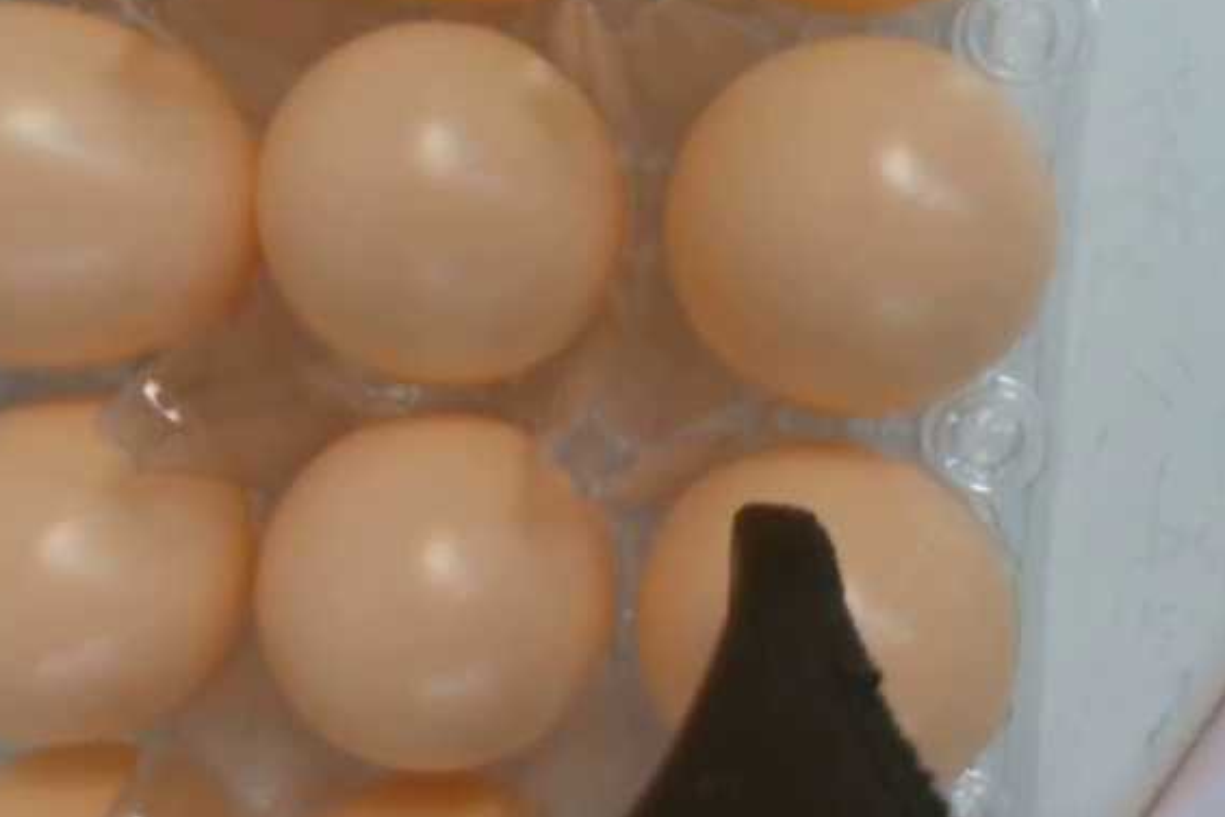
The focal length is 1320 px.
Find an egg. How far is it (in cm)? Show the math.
Position in the image: (861, 228)
Endpoints: (726, 360), (996, 90)
Span in the image = √((996 − 726)² + (360 − 90)²) = 382 px
Physical span ≈ 4.6 cm
Distance from the camera = focal length × physical span / span in the image = 1320 × 4.6 / 382 = 15.9 cm
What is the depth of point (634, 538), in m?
0.186
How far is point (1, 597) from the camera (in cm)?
16.4
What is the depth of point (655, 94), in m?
0.183
